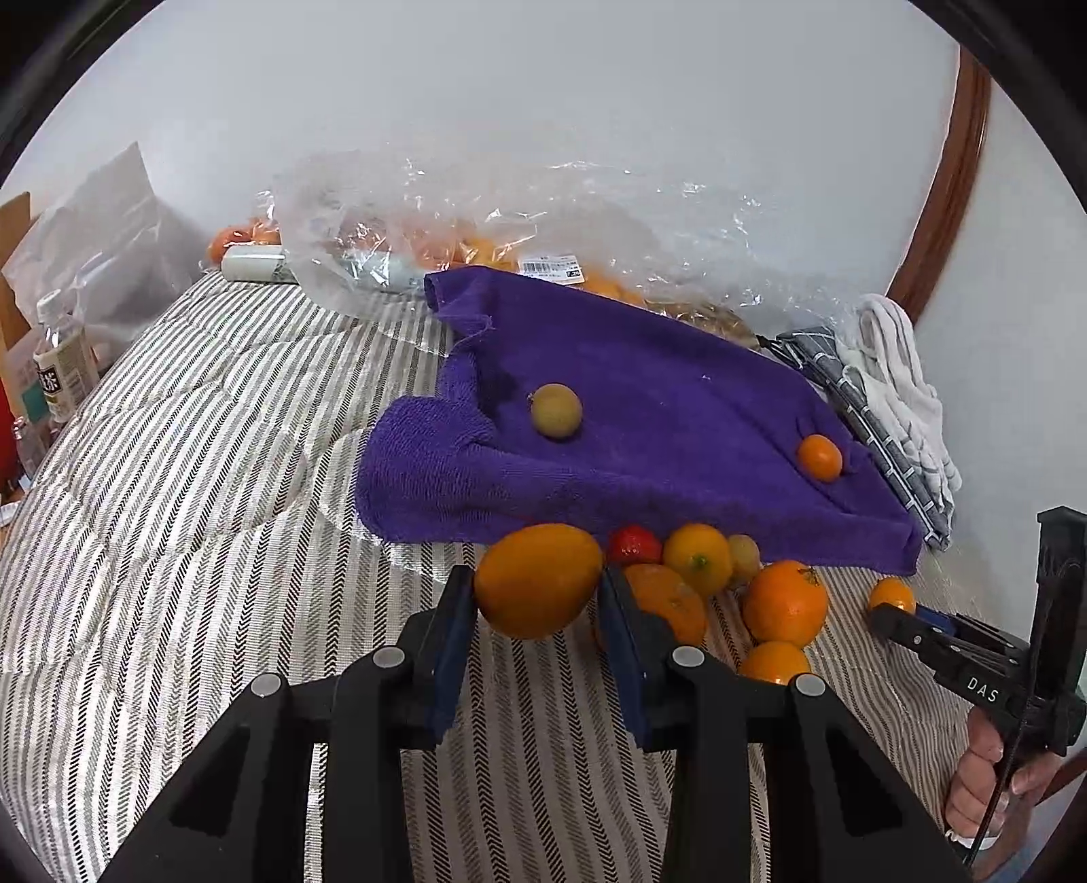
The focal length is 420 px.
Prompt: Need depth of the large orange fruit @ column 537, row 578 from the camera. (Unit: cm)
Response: 10.8 cm

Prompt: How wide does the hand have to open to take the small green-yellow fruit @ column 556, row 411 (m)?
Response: 0.026 m

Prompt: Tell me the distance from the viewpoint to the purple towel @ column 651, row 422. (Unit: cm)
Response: 25.2 cm

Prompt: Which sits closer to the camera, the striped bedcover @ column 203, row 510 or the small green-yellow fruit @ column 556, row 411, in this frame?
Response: The striped bedcover

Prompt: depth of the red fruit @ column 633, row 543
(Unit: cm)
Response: 15.7 cm

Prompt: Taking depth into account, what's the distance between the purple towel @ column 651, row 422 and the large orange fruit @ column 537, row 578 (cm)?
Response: 17.1 cm

